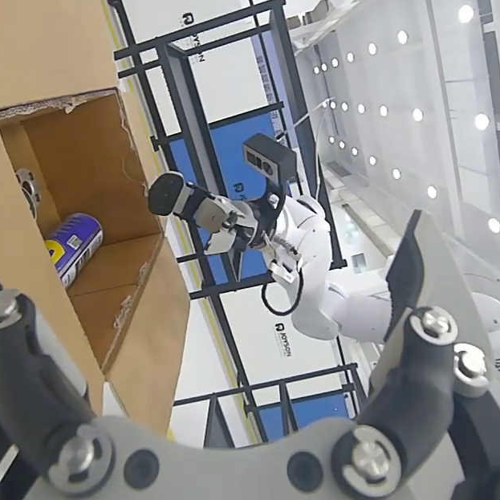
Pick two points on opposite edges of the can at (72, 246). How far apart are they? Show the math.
Real size ≈ 6.1 cm
Edges: (52, 232), (89, 259)
Size in pixels = sqrt((89 - 52)^2 + (259 - 232)^2) = 46 px
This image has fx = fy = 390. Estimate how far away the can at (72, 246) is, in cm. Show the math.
Depth = focal length * real size / size in pixels = 390 * 6.1 / 46 = 51.7 cm
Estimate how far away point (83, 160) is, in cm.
59.1
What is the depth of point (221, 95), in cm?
321.0
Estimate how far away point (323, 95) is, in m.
6.651
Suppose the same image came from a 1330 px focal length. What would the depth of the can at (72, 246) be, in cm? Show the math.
Depth = focal length * real size / size in pixels = 1330 * 6.1 / 46 = 176.4 cm
